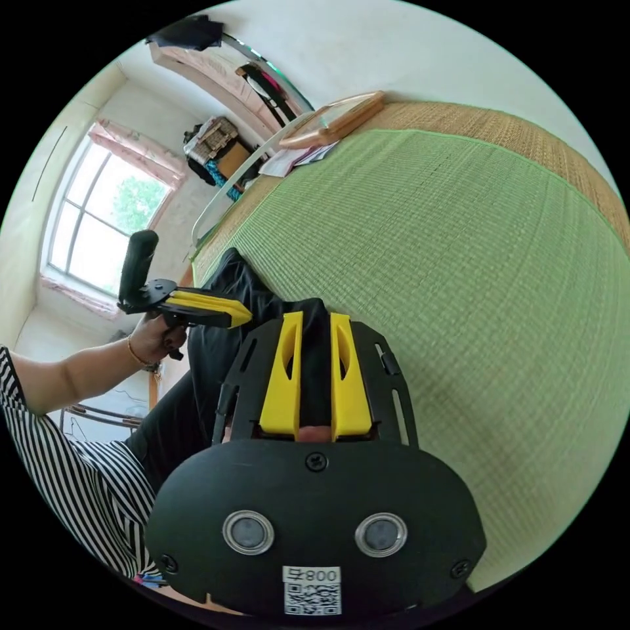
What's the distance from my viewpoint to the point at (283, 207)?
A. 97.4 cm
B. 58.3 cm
B
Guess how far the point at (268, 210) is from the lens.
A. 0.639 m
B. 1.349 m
A
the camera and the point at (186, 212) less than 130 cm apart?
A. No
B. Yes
A
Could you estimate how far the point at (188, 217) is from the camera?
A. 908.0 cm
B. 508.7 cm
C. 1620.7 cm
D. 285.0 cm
D
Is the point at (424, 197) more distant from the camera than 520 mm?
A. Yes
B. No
B
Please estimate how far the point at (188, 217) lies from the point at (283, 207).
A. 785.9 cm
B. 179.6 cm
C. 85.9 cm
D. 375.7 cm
D
